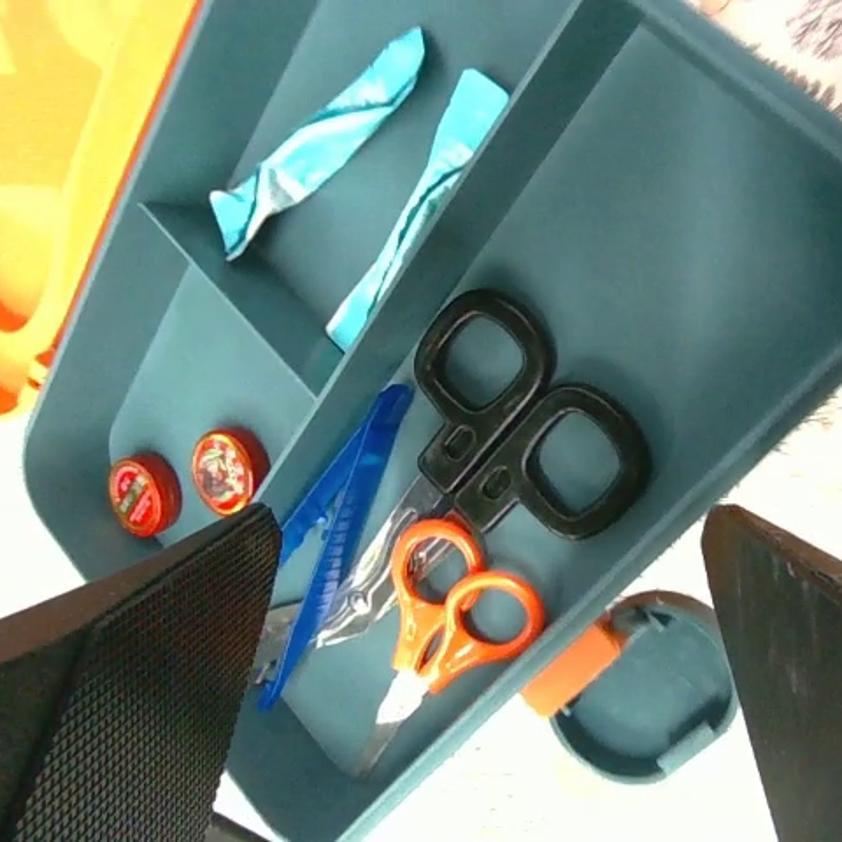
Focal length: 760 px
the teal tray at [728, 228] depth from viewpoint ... 15.1 cm
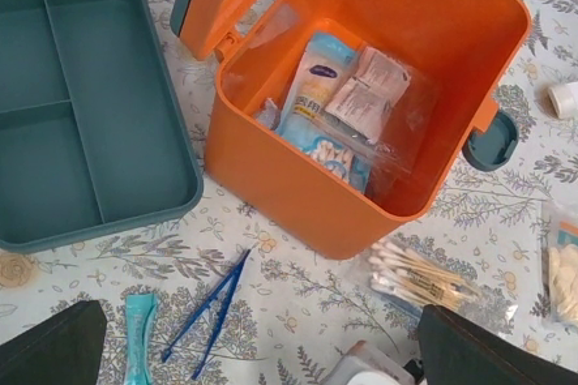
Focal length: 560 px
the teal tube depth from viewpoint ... 40.4 cm
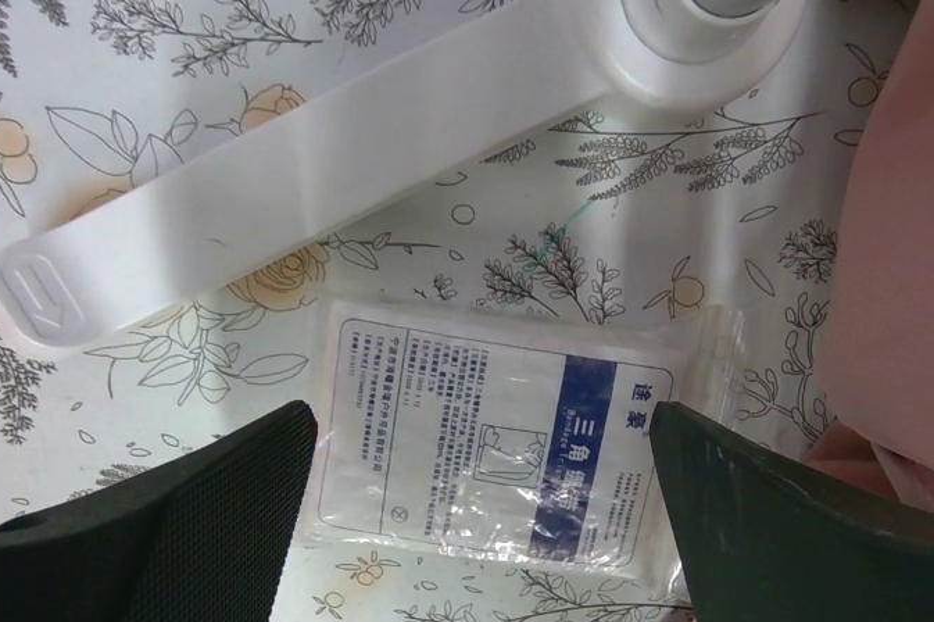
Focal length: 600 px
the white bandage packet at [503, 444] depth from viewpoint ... 15.7 cm
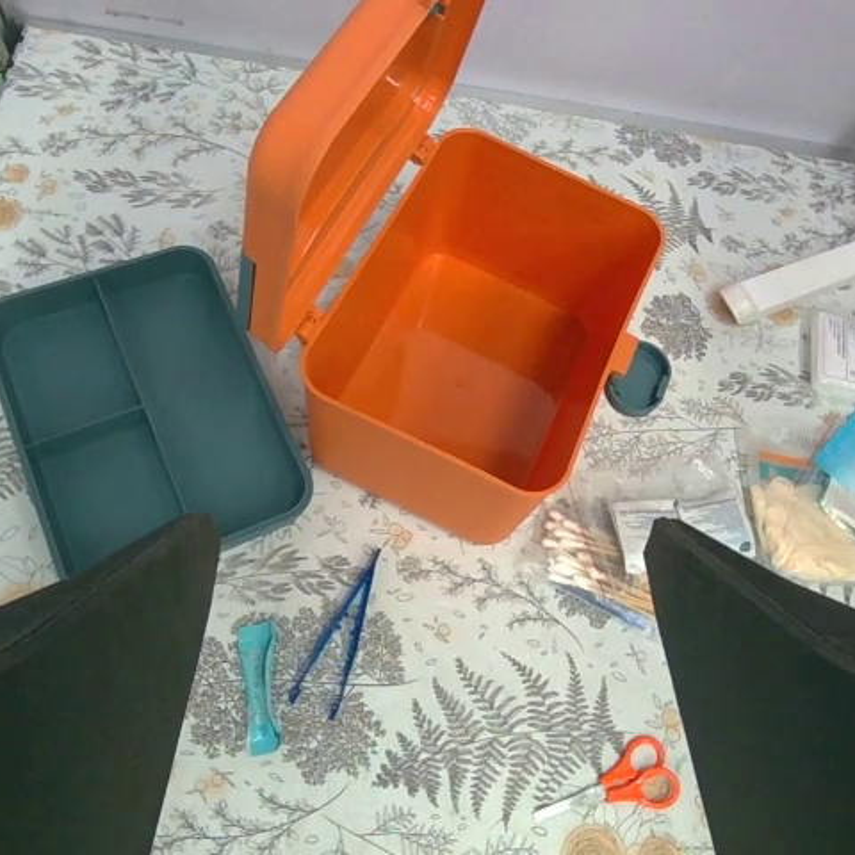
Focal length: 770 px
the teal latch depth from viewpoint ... 45.5 cm
